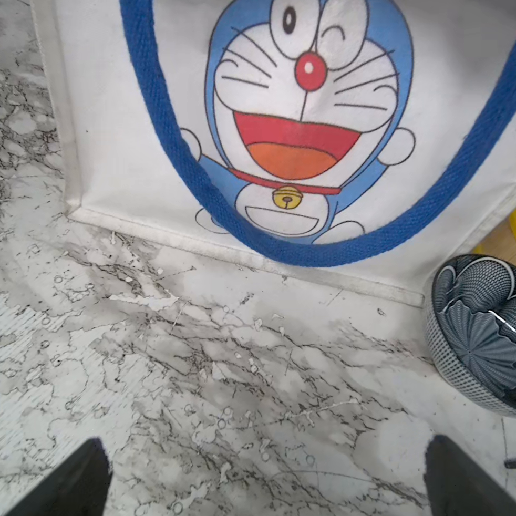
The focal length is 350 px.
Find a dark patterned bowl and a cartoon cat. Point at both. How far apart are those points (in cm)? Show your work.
Dark patterned bowl: at (508, 344), depth ≈ 28.3 cm
Cartoon cat: at (308, 68), depth ≈ 17.9 cm
Gap in the image plane ≈ 23.1 cm
Depth gap = 28.3 − 17.9 = 10.4 cm
Distance = √(gap in the image plane² + depth gap²) = √(23.1² + 10.4²) = 25.3 cm
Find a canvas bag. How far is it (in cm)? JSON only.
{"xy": [312, 116], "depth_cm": 19.6}
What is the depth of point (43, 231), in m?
0.276
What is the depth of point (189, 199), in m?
0.261
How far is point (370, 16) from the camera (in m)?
0.163
